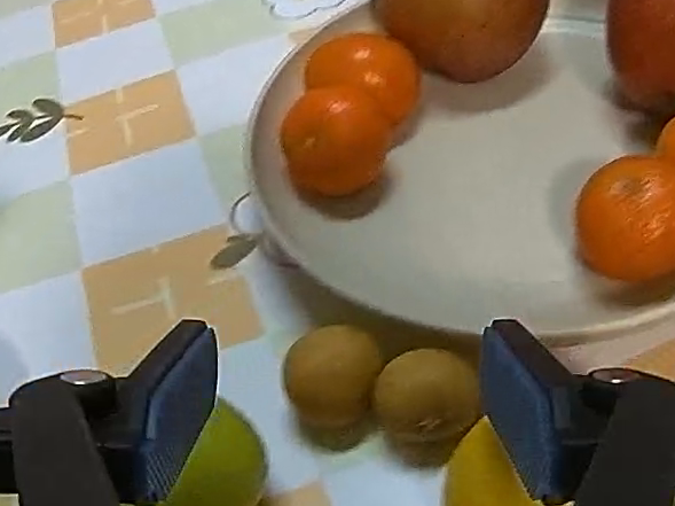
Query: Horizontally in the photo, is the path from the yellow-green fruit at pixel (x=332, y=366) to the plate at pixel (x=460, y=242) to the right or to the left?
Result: right
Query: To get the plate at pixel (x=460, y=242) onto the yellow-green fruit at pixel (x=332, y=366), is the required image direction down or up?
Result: down
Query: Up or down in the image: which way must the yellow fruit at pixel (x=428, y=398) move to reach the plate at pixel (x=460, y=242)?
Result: up
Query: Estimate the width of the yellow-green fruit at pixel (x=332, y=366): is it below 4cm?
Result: yes
